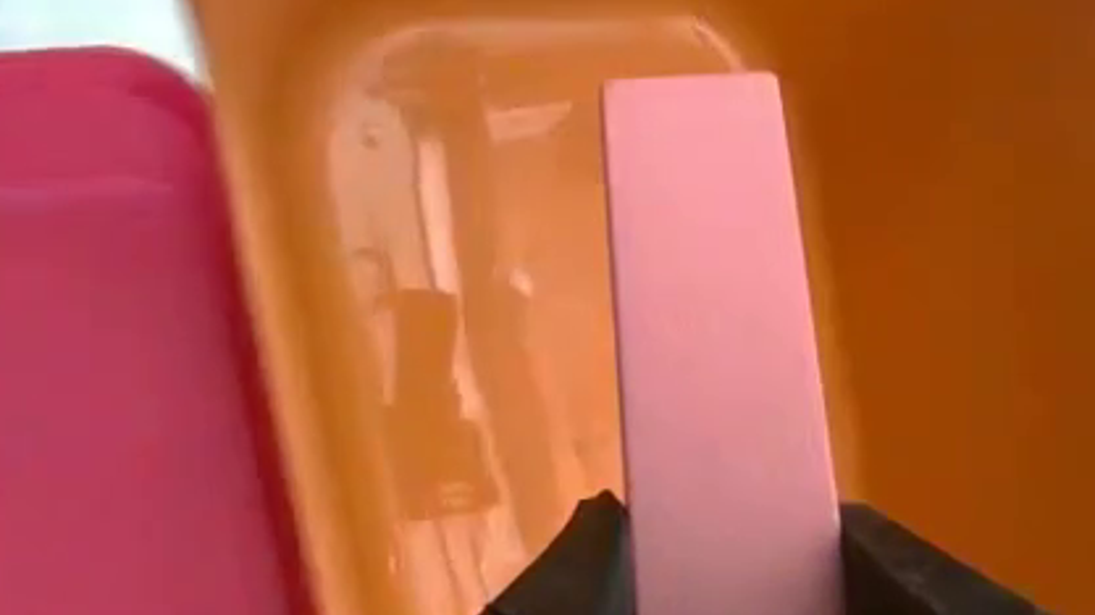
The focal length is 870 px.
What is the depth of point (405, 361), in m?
0.230
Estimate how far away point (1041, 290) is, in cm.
21.4
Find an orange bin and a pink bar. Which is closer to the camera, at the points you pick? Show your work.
Orange bin: at (978, 53), depth ≈ 21.2 cm
Pink bar: at (726, 419), depth ≈ 10.1 cm
Compare the depths: 10.1 < 21.2
Closer: pink bar
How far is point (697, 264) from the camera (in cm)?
10.6
